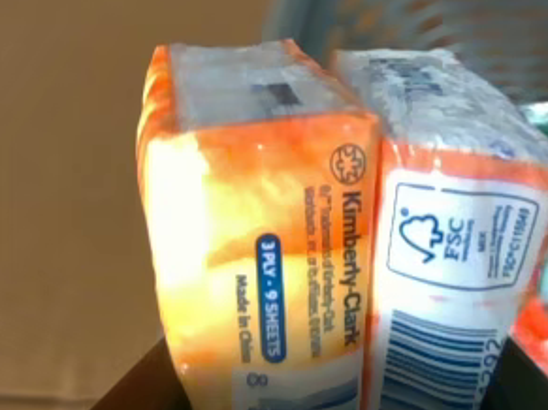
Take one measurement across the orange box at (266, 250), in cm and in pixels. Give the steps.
Physical size ~ 2.3 cm
Edges: (153, 250), (370, 250)
Apparent size = 370 - 153 = 217 px
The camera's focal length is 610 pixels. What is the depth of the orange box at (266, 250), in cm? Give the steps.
Depth = focal length * physical size / apparent size = 610 * 2.3 / 217 = 6.5 cm
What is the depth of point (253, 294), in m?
0.066
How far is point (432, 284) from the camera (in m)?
0.065
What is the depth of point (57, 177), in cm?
34.4
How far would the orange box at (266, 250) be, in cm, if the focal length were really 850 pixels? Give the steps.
Depth = focal length * physical size / apparent size = 850 * 2.3 / 217 = 9.0 cm
